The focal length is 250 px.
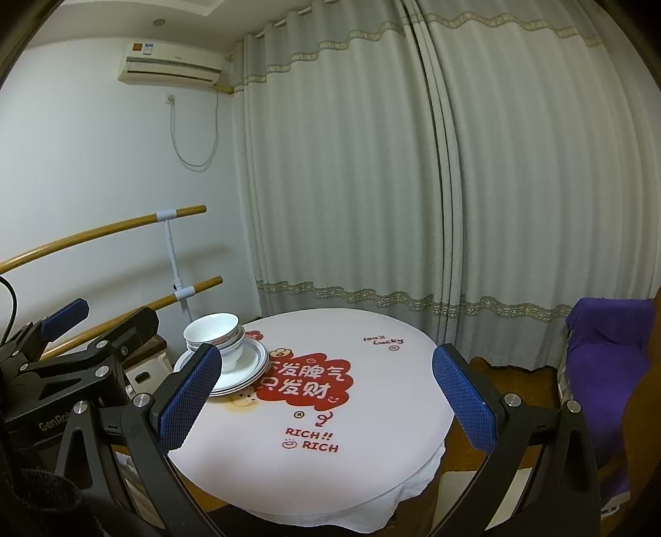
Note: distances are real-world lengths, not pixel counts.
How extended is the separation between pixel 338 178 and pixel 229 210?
101.7 centimetres

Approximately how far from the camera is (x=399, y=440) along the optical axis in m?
0.302

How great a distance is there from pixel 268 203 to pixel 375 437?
5.787 feet

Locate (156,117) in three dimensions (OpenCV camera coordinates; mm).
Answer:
(-1267, -1169, 1348)

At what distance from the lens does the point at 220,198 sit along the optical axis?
1.910 m

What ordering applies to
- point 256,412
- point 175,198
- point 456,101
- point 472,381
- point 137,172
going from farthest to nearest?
point 175,198 > point 137,172 > point 456,101 > point 256,412 > point 472,381

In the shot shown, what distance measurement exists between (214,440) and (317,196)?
1.500 m

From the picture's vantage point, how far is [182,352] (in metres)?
1.640

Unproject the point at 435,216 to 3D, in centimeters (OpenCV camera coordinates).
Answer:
(56.8, -28.9, 120.5)

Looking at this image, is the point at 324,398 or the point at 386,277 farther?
the point at 386,277

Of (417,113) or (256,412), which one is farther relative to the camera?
(417,113)

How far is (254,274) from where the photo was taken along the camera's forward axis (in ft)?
7.026

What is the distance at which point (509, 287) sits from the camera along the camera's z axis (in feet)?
3.624

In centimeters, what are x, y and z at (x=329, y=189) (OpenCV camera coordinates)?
(3.2, -51.7, 153.6)

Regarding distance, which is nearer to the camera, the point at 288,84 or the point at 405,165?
the point at 405,165

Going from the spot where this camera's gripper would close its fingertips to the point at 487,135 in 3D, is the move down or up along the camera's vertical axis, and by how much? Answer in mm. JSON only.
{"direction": "up", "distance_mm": 707}

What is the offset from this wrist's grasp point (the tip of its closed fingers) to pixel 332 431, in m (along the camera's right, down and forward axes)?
(0.011, 0.210, 0.211)

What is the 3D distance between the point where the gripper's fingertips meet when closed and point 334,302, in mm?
1641

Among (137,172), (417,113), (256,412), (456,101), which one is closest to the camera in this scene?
(256,412)

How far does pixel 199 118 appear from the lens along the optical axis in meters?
1.643

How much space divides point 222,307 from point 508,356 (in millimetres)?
2124

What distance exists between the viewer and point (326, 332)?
0.649 metres

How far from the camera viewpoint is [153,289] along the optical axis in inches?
56.88

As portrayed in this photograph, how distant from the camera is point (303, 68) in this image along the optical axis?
1373mm

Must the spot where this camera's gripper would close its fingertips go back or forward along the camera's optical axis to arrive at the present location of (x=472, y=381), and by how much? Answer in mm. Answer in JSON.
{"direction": "back", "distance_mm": 46}

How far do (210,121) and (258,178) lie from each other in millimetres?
752

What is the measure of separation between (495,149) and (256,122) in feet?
5.455
